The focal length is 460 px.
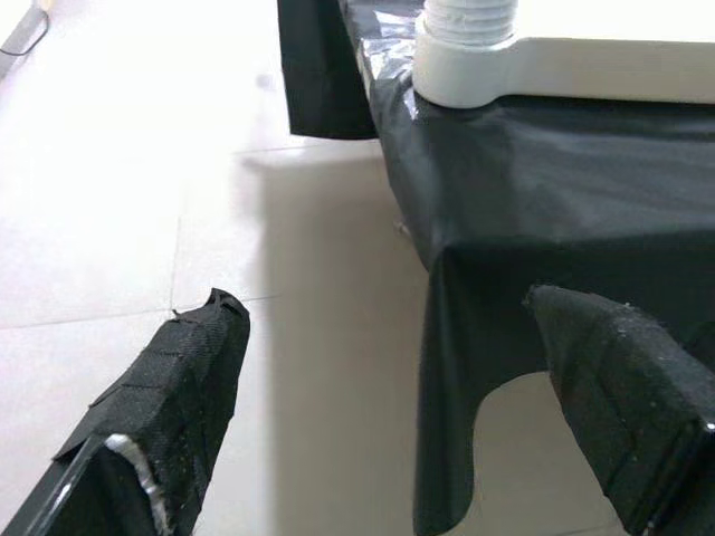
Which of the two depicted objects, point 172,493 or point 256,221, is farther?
point 256,221

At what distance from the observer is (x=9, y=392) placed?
2.670 feet

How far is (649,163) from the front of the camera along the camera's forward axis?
0.831 feet

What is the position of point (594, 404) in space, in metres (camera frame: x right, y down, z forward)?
(0.041, 0.024, 0.079)

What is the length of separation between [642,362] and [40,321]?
3.594ft

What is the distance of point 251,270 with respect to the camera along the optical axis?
3.297 ft

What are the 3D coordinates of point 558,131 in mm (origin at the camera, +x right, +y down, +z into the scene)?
(116, -81, 269)

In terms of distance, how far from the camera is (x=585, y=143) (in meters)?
0.263

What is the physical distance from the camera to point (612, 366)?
7.5cm

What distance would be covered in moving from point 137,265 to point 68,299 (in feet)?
0.495

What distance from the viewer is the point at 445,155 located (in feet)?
0.837

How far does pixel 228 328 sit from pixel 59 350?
0.977m

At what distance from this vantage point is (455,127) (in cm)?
27.1

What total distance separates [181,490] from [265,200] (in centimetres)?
112.6

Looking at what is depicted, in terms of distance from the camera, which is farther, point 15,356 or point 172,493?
point 15,356

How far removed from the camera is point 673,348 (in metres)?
0.071

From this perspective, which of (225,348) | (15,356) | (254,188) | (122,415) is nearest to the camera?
(122,415)

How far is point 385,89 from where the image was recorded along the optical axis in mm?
304

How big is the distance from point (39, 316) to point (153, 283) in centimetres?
22.4

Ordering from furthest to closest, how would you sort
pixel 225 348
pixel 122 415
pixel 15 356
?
pixel 15 356 → pixel 225 348 → pixel 122 415

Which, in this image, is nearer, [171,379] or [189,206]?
[171,379]

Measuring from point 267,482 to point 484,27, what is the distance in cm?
71.4

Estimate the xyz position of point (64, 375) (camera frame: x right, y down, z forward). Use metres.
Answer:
(-0.557, 0.204, 0.839)
